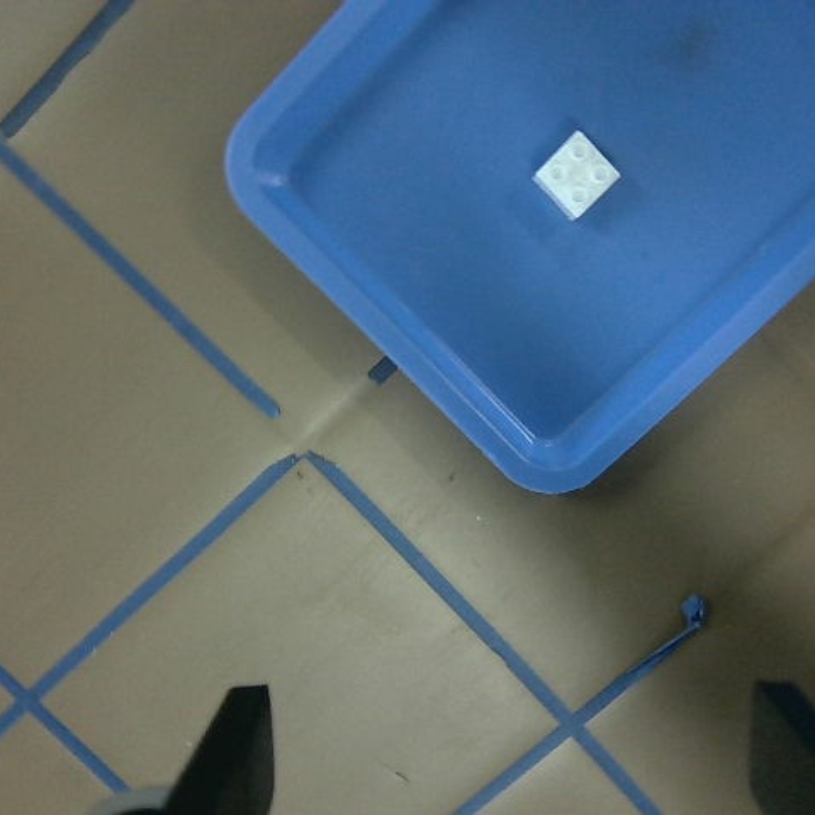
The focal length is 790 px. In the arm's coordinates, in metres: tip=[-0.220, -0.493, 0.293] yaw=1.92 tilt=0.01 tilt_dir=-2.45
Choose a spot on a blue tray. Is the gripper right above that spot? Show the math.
Blue tray: pixel (761, 126)
Spot straight below the gripper: (480, 453)
Gap right in the image ≈ 0.157 m
Gap up in the image ≈ 0.181 m
Image right, in the arm's axes = (cos(yaw), sin(yaw)) = (cos(1.92), sin(1.92)) = (-0.342, 0.940)
Image up, in the arm's axes = (-sin(yaw), cos(yaw)) = (-0.940, -0.342)
Move = gap right × image right + gap up × image up = 0.157 × (-0.342, 0.940) + 0.181 × (-0.940, -0.342) = (-0.224, 0.086) m
Target = tip + move = (-0.220, -0.493) + (-0.224, 0.086) = (-0.444, -0.407) m
Distance to move = √((-0.224)² + 0.086²) = 0.240 m
Lined up (within 0.02 m)? 0.240 ≥ 0.02, so no
